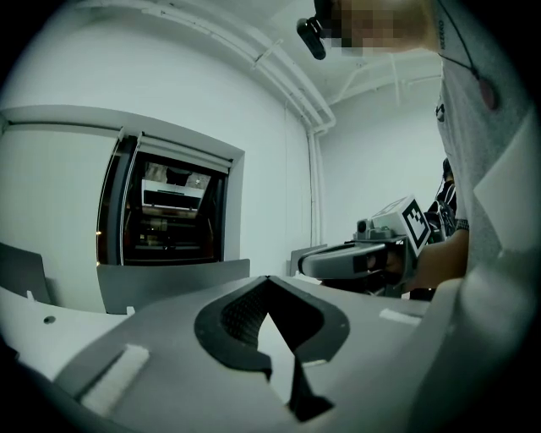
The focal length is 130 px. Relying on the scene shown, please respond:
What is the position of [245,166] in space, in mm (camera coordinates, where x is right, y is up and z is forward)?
(-169, 350, 914)

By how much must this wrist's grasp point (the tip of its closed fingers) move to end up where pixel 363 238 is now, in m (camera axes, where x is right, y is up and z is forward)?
(0.144, 0.012, 0.063)

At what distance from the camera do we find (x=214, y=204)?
3.534ft

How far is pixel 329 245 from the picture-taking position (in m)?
1.667

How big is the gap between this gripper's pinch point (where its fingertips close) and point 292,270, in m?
1.063

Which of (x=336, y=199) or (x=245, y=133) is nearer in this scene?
(x=245, y=133)

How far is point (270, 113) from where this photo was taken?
3.987 feet

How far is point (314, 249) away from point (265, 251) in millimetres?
650

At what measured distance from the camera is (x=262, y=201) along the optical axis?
1.012 metres

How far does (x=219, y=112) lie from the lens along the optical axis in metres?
0.773

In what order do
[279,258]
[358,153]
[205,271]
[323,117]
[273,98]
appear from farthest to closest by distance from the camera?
[323,117]
[358,153]
[273,98]
[279,258]
[205,271]

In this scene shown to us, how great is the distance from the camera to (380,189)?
128.3 centimetres

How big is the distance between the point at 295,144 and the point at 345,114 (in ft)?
3.949

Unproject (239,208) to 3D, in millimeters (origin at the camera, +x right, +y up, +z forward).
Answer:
(-199, 31, 874)

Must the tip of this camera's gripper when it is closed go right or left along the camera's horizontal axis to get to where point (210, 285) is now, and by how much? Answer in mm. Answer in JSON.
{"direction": "left", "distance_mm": 318}

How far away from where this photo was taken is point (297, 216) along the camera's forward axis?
4.531ft

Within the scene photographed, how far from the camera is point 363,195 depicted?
1425 mm

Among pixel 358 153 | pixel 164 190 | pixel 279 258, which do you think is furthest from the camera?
pixel 358 153

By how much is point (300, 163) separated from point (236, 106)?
0.991 metres

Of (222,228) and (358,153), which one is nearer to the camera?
(222,228)

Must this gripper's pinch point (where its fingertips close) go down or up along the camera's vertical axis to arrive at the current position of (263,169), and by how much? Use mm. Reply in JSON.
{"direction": "up", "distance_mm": 422}

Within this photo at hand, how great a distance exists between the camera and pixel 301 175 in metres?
1.528

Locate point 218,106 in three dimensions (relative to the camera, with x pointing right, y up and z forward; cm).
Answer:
(-37.7, 80.6, 76.7)

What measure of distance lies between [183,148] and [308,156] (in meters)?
1.595

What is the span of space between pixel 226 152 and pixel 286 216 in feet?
2.551

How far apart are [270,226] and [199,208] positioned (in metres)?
0.631

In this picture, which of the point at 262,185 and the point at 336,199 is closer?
the point at 262,185
